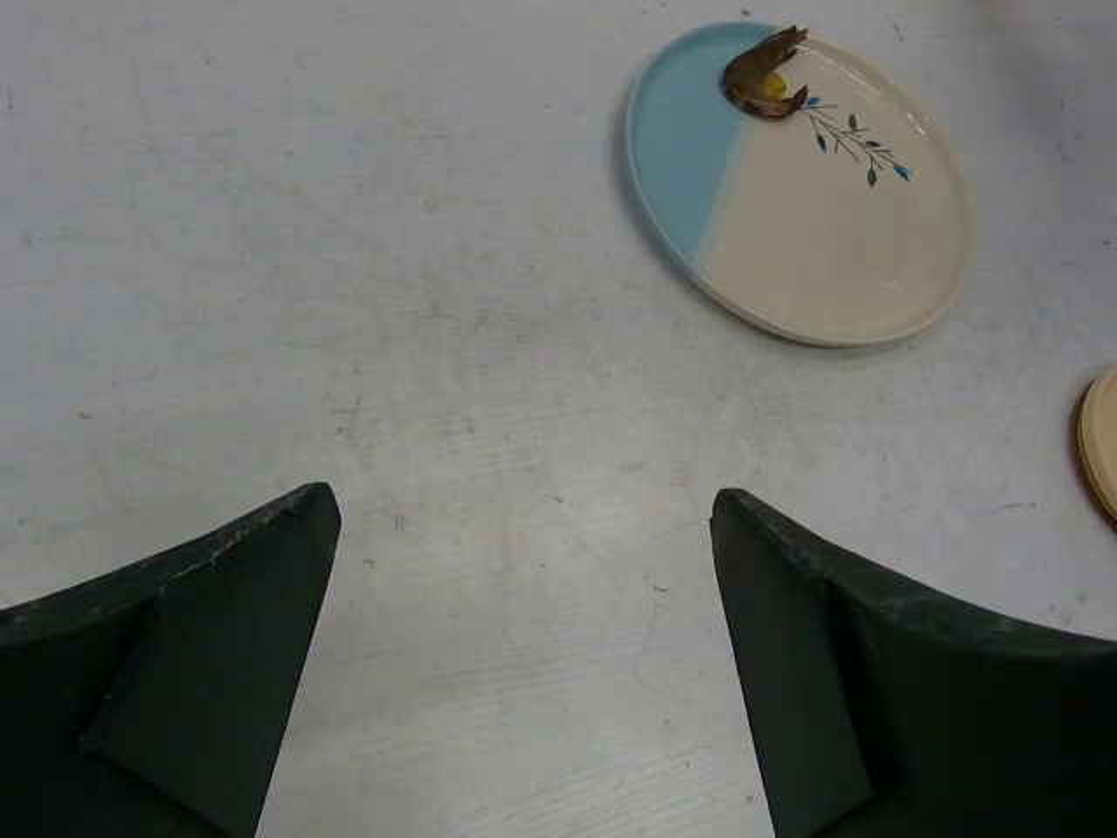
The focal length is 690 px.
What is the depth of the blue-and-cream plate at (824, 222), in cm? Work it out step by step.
True size ≈ 20.7 cm
Opposite edges: (639, 80), (957, 292)
Size in pixels = sqrt((957 - 639)^2 + (292 - 80)^2) = 382 px
Distance from the camera = focal length * true size / size in pixels = 690 * 20.7 / 382 = 37.4 cm
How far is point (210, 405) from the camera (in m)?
0.27
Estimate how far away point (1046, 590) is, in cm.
33.0
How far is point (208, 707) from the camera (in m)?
0.10
